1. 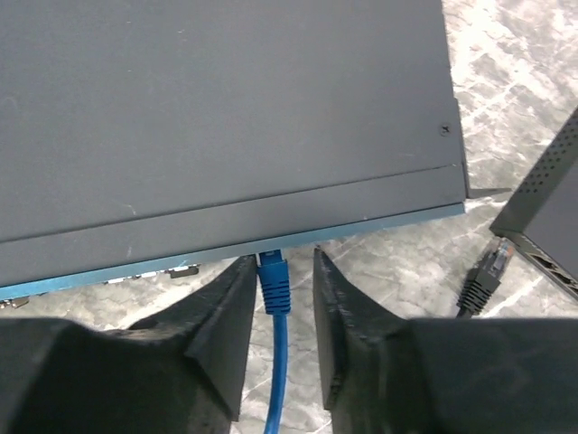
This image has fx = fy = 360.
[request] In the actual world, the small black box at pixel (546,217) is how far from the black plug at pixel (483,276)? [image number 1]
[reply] Roughly 41 millimetres.
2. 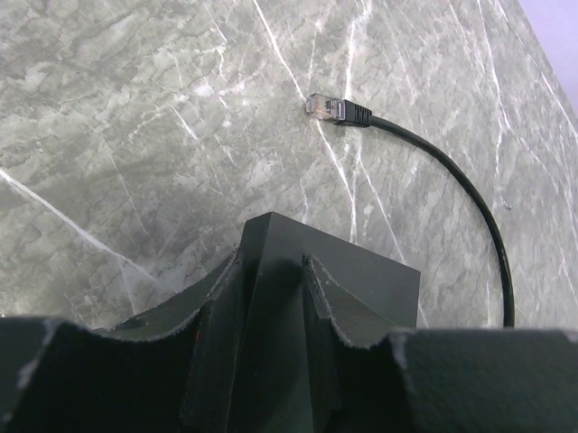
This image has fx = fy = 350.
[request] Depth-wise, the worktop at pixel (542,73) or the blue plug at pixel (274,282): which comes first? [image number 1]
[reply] Closer: the blue plug
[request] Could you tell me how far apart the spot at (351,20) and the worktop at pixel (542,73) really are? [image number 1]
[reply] Around 122 millimetres.
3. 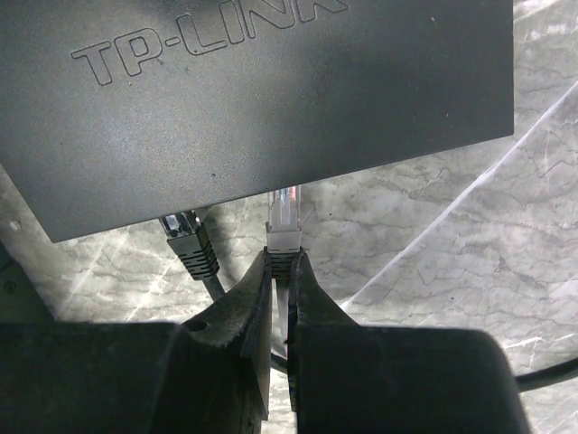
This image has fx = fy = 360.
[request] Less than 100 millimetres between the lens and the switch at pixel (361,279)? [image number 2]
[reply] No.
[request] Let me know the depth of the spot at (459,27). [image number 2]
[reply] Depth: 328 millimetres.
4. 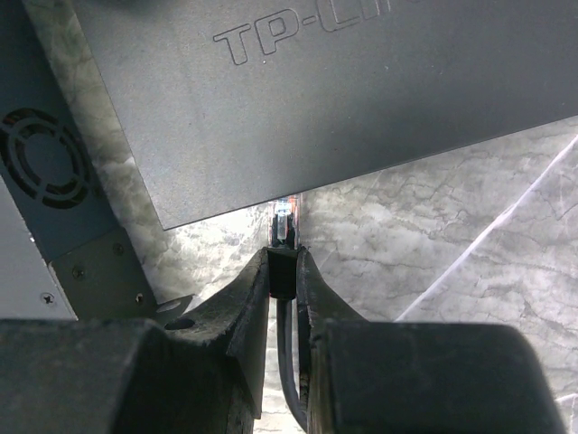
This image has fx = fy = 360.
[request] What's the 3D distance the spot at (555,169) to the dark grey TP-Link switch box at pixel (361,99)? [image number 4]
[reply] Looks like 83 millimetres.
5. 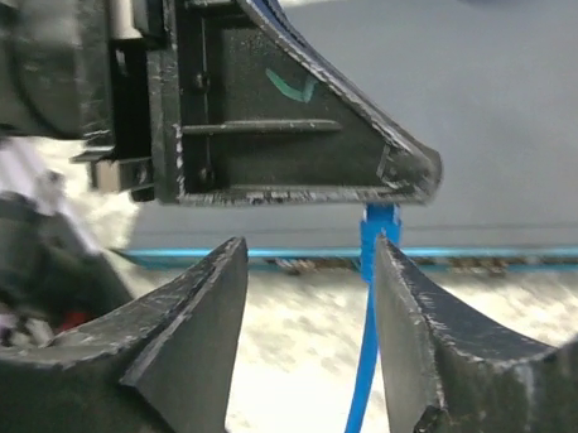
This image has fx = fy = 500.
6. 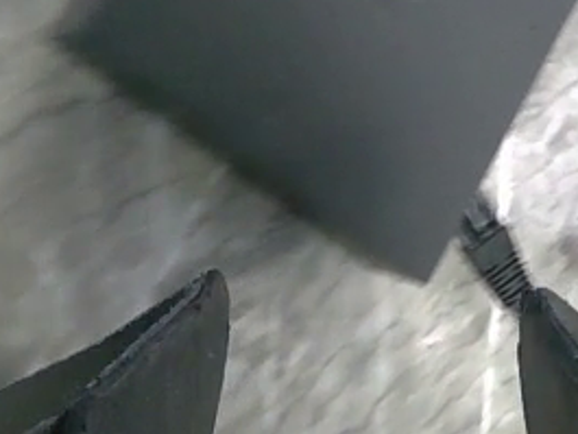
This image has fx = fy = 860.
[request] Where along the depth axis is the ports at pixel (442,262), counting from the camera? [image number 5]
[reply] Approximately 372 millimetres.
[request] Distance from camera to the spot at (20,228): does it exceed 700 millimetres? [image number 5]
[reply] No.
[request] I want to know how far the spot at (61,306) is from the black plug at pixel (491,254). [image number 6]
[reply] I get 115 millimetres.
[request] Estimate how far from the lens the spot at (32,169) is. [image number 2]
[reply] About 128 millimetres from the camera.
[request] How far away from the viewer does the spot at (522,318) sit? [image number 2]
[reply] Approximately 297 millimetres.
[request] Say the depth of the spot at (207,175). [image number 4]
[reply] I'd estimate 122 millimetres.
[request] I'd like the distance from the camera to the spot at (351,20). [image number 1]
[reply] Maybe 142 millimetres.
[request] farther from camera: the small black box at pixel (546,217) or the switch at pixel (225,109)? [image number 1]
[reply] The small black box is further away.
